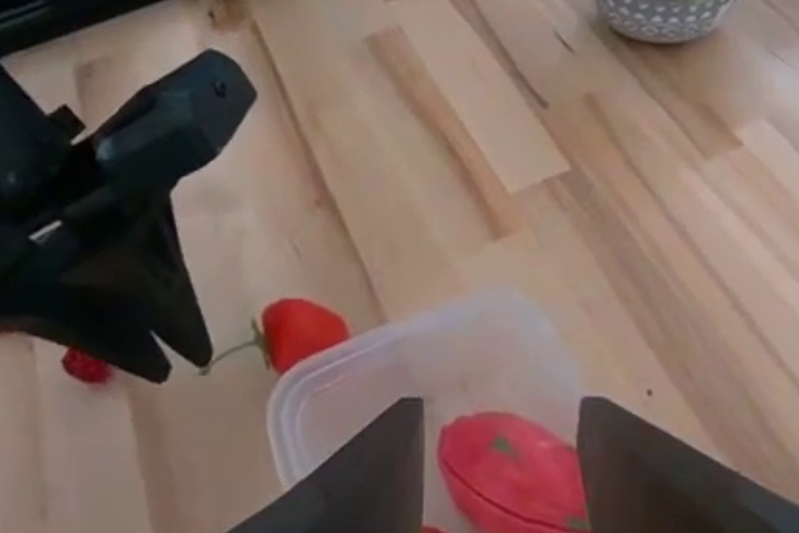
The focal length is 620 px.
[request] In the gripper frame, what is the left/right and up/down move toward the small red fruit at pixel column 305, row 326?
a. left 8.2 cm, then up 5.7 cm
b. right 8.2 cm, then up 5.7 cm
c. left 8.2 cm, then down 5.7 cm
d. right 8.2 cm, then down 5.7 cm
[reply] c
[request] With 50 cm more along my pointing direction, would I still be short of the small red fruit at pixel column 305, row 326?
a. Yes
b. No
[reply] b
